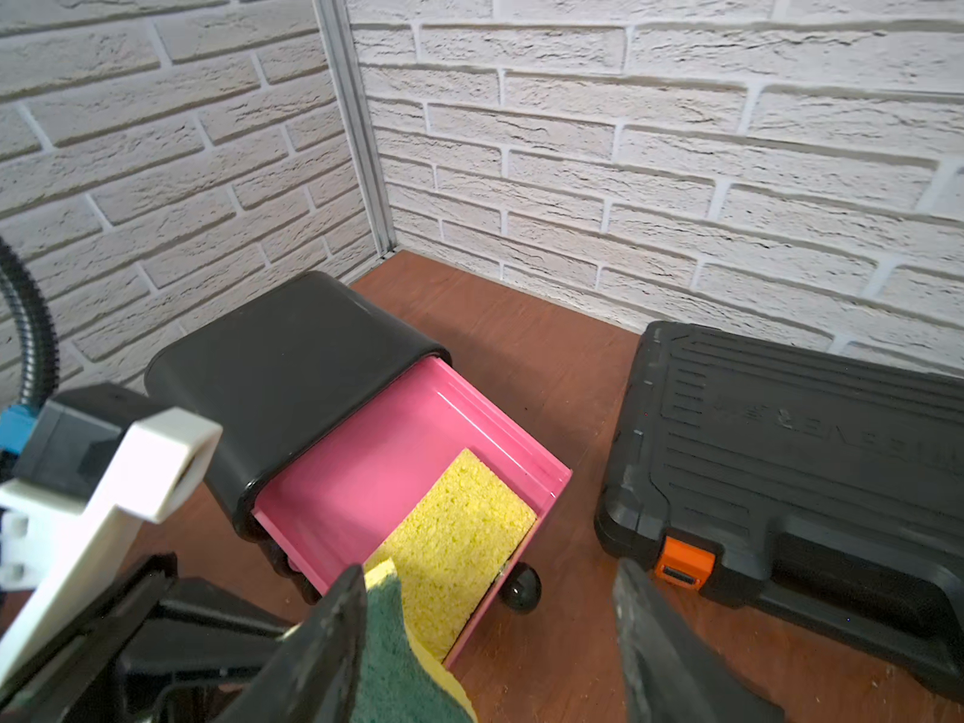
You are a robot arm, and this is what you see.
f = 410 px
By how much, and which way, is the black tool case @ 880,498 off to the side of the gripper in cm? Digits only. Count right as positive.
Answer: +31.4
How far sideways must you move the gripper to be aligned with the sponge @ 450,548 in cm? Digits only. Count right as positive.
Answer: -3.2
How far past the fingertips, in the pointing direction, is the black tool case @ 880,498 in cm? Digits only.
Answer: 18.6
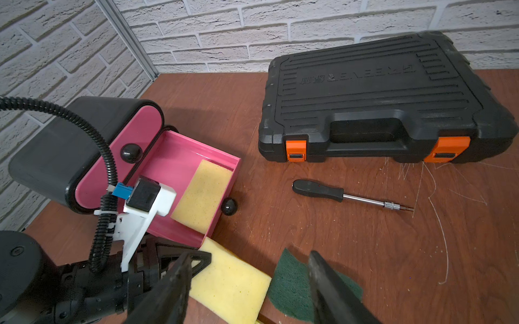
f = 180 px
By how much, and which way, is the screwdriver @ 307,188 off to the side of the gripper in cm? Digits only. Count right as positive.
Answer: +9.9
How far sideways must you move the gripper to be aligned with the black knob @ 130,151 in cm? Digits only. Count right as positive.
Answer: -19.1
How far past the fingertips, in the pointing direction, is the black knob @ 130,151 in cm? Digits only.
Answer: 19.9
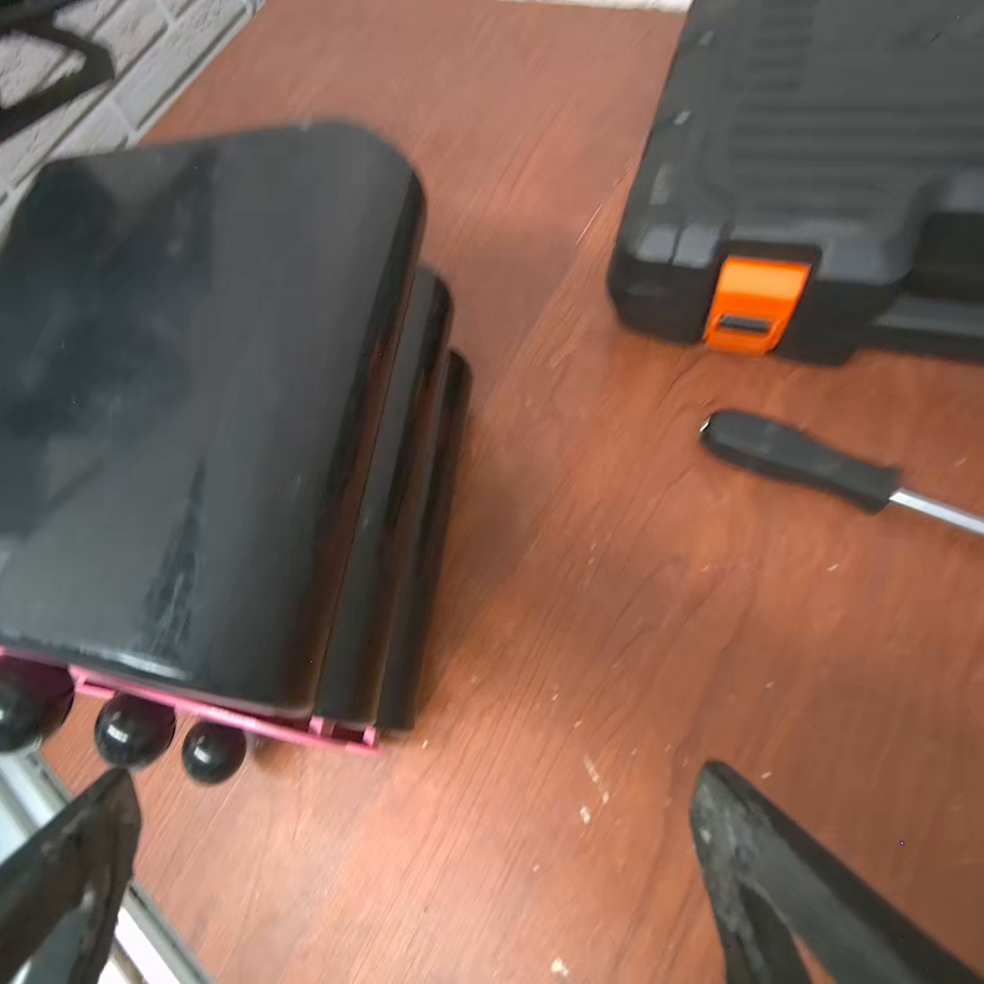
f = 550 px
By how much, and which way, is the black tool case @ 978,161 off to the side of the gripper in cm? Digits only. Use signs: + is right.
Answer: +25.0
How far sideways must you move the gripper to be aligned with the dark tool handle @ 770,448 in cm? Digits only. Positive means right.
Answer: +17.7
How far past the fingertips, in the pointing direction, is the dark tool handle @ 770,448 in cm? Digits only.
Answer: 19.7
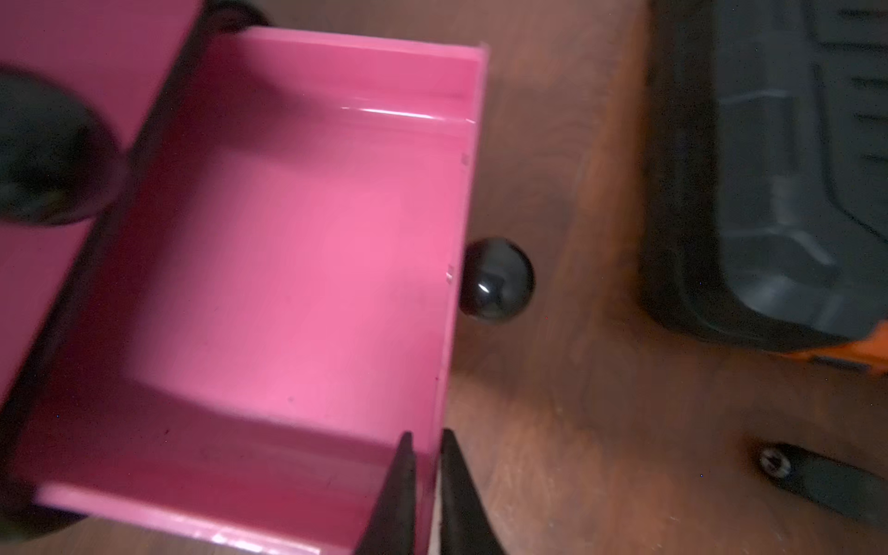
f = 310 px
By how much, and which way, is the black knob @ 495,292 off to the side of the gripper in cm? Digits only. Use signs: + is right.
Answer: +2.5
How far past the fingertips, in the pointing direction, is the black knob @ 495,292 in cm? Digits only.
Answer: 4.4
